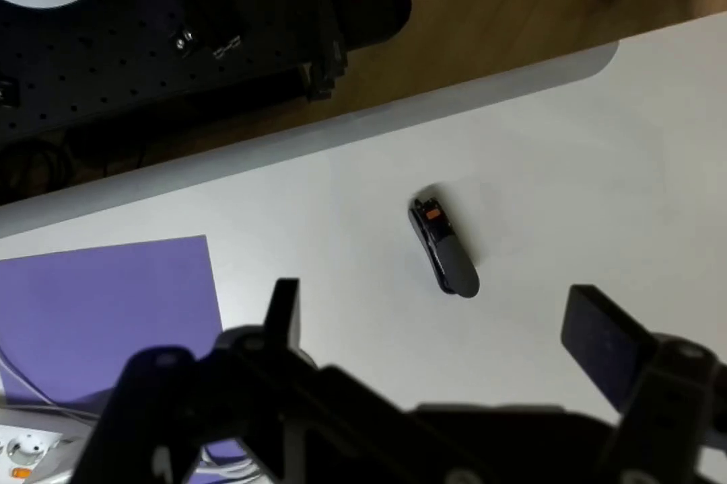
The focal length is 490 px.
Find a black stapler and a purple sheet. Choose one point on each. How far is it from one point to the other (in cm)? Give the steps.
Black stapler: at (445, 249), depth ≈ 58.1 cm
Purple sheet: at (104, 302), depth ≈ 58.3 cm
Difference across the image ≈ 40.6 cm
Depth difference = 58.3 - 58.1 = 0.2 cm
Distance = sqrt(difference across the image^2 + depth difference^2) = sqrt(40.6^2 + 0.2^2) = 40.6 cm
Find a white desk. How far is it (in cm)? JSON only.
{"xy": [581, 169], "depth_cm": 64.0}
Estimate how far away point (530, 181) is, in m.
0.63
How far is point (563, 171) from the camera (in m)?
0.64
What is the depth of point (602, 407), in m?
0.70
